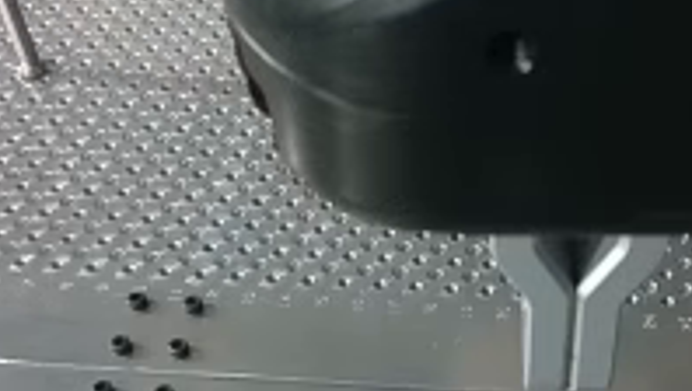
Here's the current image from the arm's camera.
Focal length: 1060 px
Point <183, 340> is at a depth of 56.9 cm.
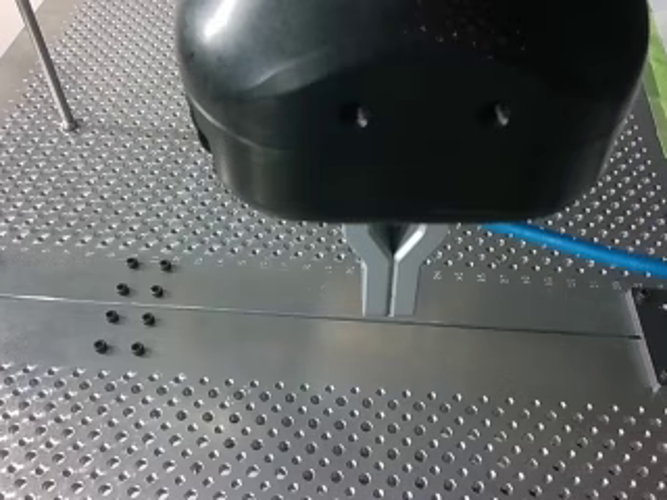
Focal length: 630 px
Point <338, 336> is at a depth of 52.8 cm.
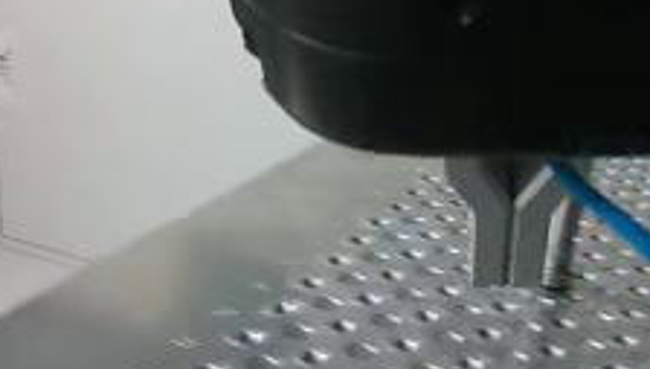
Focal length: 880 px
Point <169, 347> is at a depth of 24.4 cm.
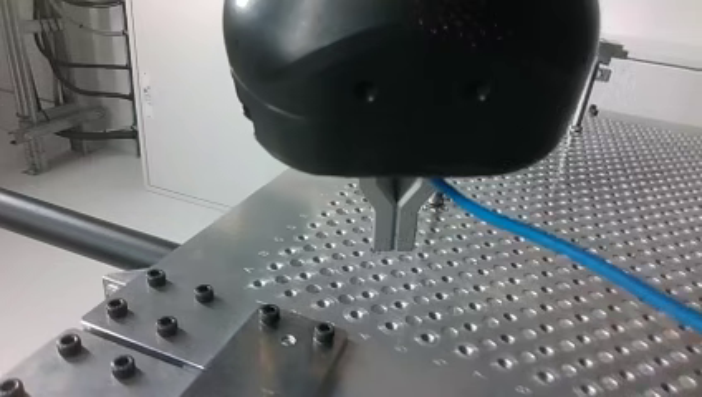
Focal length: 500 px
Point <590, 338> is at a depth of 28.2 cm.
